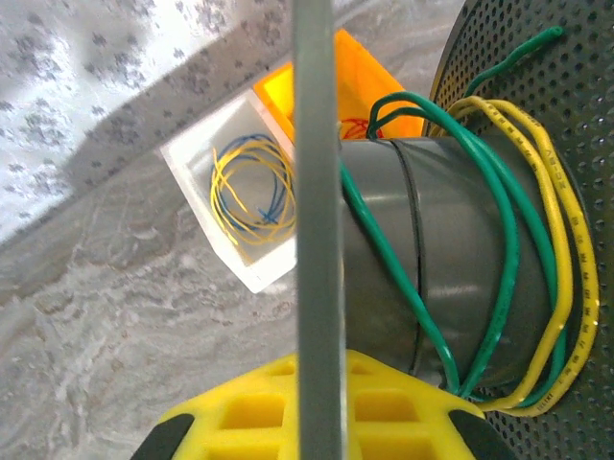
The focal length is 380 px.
The surface at (132, 445) and the surface at (567, 103): distance? Report lengths in centimeters.

They're about 47.7 cm apart.

I'd like the distance from the camera to the surface at (567, 103). Report lengths in centimeters.

The surface at (567, 103) sits about 8.8 cm away.

Tell me how much more distant the surface at (132, 445) is than the surface at (495, 221). Report lengths in centimeters.

About 31.0 cm.

Estimate the distance from the camera to the surface at (214, 17). Report lengths in centimeters.

The depth is 43.1 cm.

